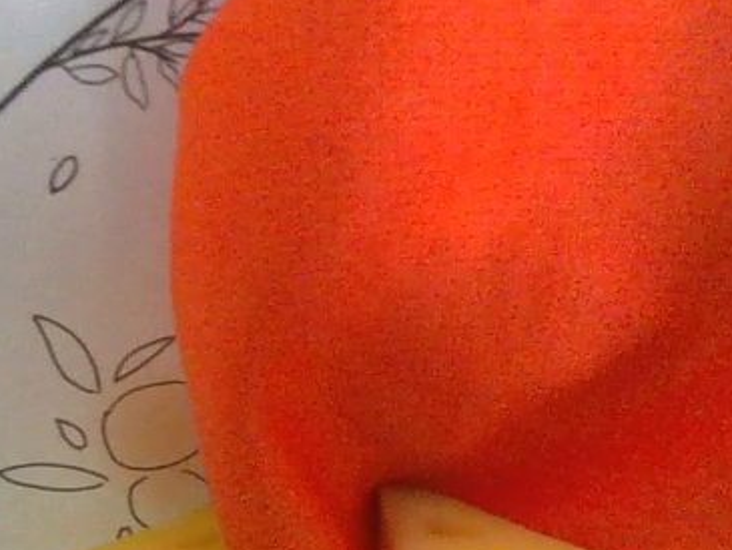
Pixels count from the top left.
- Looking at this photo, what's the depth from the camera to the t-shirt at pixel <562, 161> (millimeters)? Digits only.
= 84
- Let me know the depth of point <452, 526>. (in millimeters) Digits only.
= 82
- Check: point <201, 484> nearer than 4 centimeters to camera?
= No
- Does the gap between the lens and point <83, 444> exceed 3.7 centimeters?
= Yes
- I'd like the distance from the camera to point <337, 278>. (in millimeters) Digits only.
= 81
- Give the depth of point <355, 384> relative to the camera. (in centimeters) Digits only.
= 8.6
